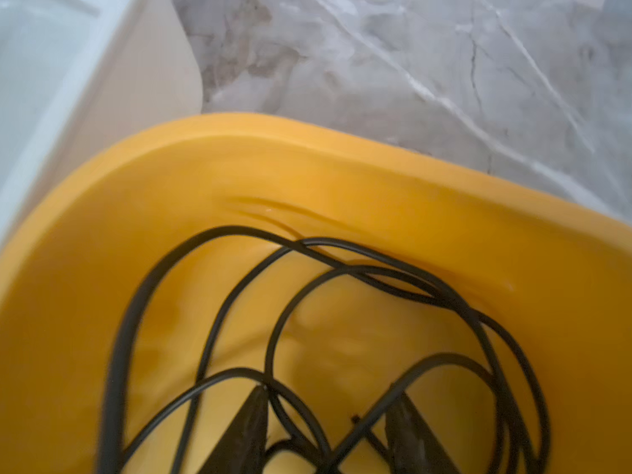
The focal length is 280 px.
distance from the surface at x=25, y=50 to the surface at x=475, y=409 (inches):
9.9
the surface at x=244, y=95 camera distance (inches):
5.6
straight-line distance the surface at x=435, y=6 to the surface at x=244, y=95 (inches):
4.4
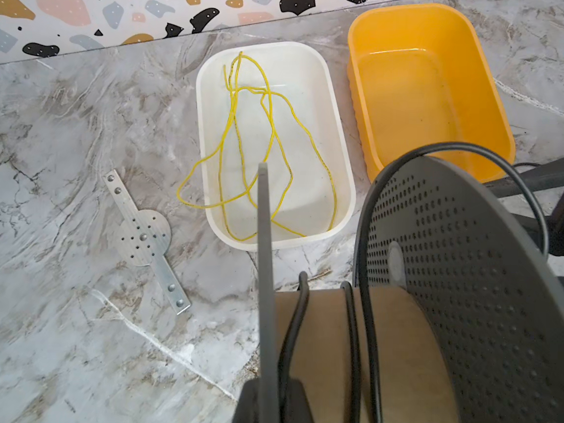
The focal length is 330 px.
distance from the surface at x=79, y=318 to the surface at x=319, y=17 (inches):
20.2
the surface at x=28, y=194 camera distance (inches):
16.6
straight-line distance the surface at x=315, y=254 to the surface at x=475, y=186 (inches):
12.2
